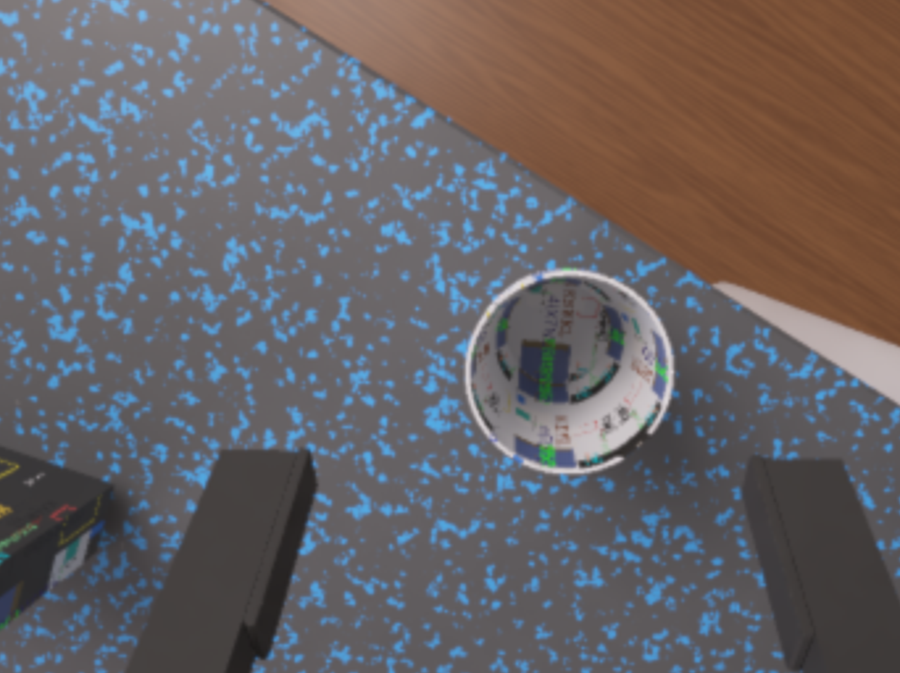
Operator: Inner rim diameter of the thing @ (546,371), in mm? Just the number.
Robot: 53
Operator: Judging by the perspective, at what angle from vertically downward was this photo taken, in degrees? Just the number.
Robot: 10
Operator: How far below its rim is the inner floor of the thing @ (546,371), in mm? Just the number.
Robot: 71
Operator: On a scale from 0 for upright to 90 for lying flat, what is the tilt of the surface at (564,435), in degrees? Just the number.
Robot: 6
